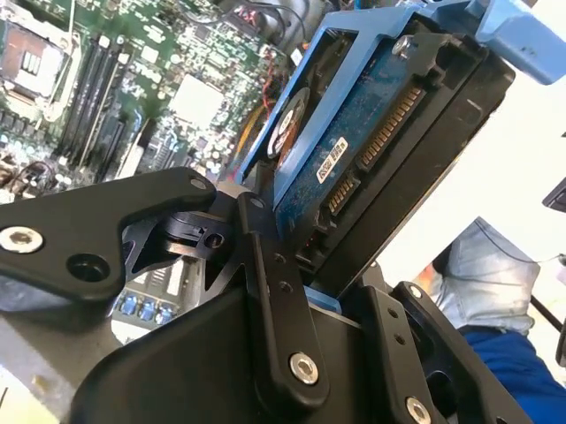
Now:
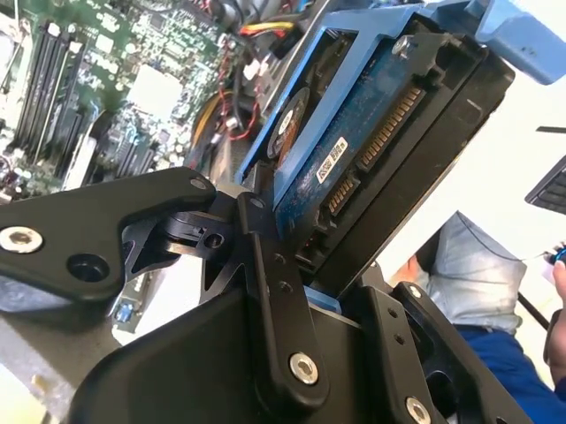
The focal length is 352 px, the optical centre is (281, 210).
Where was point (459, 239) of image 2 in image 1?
[473, 241]
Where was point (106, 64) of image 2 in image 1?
[150, 74]
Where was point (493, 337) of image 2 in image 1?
[505, 338]
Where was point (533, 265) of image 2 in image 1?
[547, 267]
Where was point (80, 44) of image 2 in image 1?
[127, 55]
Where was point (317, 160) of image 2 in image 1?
moved
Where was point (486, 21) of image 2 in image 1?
on the gripper
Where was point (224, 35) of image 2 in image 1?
[266, 46]
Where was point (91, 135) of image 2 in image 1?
[139, 144]
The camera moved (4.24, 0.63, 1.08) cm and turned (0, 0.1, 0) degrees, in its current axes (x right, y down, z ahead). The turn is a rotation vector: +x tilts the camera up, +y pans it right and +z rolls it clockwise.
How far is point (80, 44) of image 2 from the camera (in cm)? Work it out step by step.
Match in image 1: (127, 55)
Lens distortion: small
With the camera's turn undone = (127, 55) rotated by (0, -0.1, 0) degrees = (126, 55)
Disparity in x = 126 - 80 = 46 px
Pixels from centre = 126 - 281 = -155 px
Depth = (focal length * move right - pixels from centre * move ahead) / disparity = (352 * 4.24 - (-155) * 1.08) / 46 = (1492.48 - (-167.4)) / 46 = 1659.88 / 46 = 36.1 cm
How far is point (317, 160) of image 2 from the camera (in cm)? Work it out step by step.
Match in image 1: it moved, so can't triangulate
Depth ~ 12.3 cm
